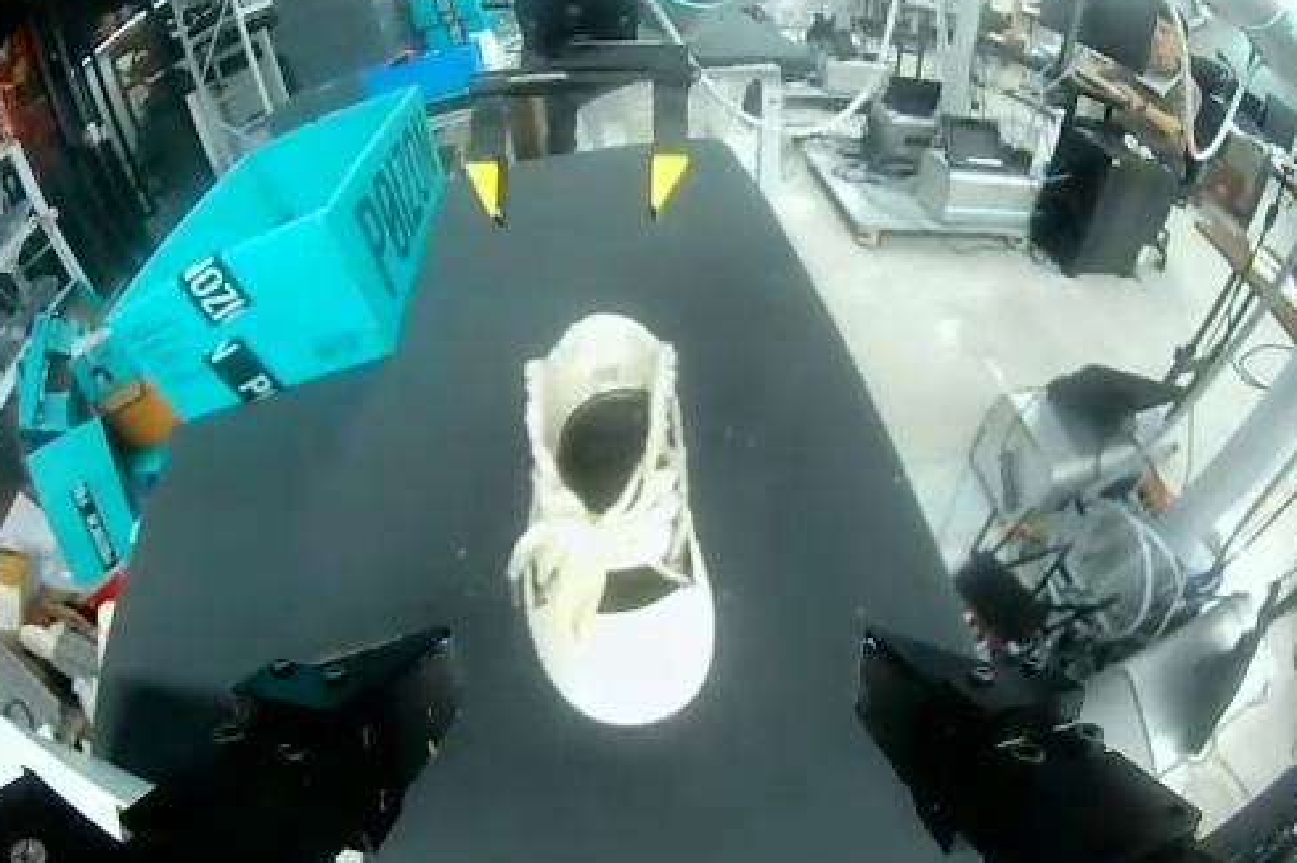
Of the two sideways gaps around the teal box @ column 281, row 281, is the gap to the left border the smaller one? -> yes
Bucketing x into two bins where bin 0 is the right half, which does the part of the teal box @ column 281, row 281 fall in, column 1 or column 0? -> column 1
